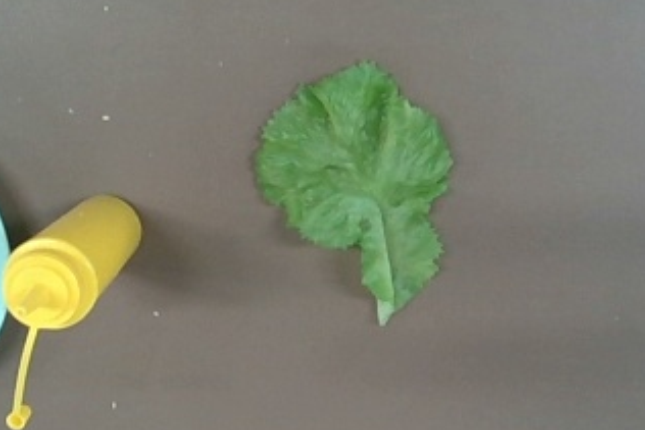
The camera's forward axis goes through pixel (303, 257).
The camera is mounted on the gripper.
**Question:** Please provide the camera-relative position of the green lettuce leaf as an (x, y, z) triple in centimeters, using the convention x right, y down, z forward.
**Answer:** [3.3, -6.2, 51.1]

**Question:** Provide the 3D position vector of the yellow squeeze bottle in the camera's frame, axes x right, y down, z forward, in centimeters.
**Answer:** [-11.7, 0.8, 38.0]

